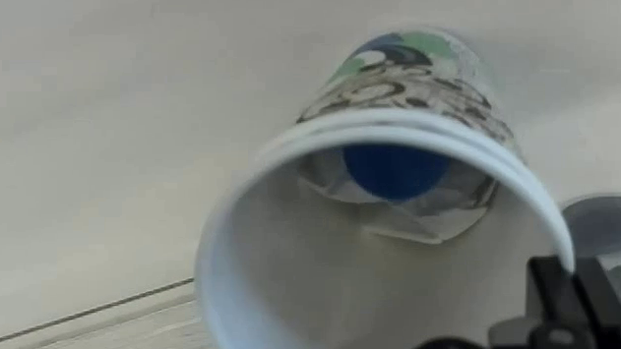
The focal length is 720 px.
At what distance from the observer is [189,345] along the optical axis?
0.319 m

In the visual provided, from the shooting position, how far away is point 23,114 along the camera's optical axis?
0.299 meters

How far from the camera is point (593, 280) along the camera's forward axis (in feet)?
0.474

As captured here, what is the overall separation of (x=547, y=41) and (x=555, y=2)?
1.5cm

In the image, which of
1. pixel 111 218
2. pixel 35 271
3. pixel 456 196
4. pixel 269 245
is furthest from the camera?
pixel 35 271

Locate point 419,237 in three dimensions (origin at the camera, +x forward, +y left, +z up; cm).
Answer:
(24.6, -3.8, -2.2)

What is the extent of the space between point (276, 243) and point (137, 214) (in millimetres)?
121

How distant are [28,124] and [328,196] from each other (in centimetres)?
12.8

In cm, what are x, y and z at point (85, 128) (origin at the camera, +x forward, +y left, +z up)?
(29.9, 8.5, 1.7)

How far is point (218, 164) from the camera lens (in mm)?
303

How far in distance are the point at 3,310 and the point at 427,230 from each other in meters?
0.220

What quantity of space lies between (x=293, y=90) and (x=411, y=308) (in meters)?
0.098

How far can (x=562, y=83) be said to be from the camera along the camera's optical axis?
0.862 feet

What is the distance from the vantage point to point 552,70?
0.853ft

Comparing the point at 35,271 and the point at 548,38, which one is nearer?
the point at 548,38

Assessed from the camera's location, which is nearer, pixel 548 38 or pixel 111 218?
pixel 548 38

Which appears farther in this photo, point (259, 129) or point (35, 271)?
point (35, 271)

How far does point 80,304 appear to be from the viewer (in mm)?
357

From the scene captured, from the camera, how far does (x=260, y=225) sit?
211 mm

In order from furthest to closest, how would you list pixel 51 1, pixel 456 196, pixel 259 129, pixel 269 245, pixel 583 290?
1. pixel 259 129
2. pixel 51 1
3. pixel 456 196
4. pixel 269 245
5. pixel 583 290

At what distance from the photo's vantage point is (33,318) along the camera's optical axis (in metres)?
0.364

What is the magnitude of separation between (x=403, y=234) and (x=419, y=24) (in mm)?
75

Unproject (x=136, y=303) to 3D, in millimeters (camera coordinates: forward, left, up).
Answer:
(351, 79, -60)
